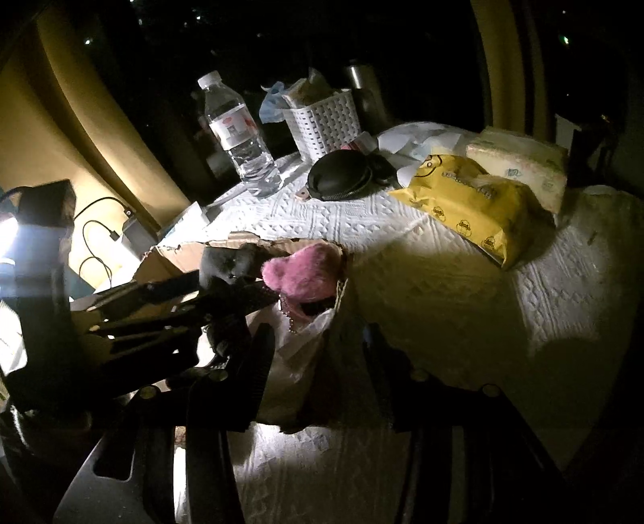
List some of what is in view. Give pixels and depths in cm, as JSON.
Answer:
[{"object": "grey toy", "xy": [230, 262], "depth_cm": 19.0}, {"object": "yellow wipes pack", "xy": [471, 202], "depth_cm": 18.5}]

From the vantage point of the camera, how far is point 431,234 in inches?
9.45

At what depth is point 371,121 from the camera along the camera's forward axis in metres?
0.39

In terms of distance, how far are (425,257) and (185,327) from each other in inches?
8.26

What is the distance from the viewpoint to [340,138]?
37.1 cm

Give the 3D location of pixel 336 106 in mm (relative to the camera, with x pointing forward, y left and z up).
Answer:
(333, -27, 245)

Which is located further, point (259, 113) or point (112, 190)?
point (259, 113)

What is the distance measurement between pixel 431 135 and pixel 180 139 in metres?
0.44

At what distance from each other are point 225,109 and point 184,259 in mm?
214

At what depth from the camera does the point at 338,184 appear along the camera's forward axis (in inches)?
11.66

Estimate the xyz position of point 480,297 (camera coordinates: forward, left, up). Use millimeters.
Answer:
(180, -139, -29)

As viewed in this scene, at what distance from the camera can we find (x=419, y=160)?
306 millimetres

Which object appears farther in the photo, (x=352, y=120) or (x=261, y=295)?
(x=352, y=120)

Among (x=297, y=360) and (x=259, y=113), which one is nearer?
(x=297, y=360)

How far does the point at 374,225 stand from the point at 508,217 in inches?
5.83

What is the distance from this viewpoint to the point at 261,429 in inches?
6.56

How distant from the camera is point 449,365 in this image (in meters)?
0.16

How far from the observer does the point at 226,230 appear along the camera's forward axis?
0.37m
